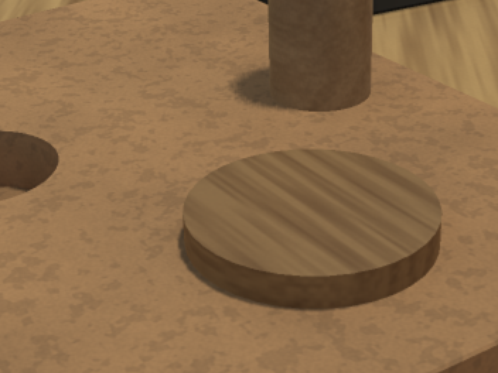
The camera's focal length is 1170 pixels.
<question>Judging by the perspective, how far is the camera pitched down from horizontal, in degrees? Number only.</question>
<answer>29</answer>
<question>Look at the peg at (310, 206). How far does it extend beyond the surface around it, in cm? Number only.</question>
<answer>0.7</answer>
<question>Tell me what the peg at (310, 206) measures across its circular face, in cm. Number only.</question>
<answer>4.7</answer>
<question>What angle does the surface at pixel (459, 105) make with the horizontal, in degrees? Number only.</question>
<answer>0</answer>
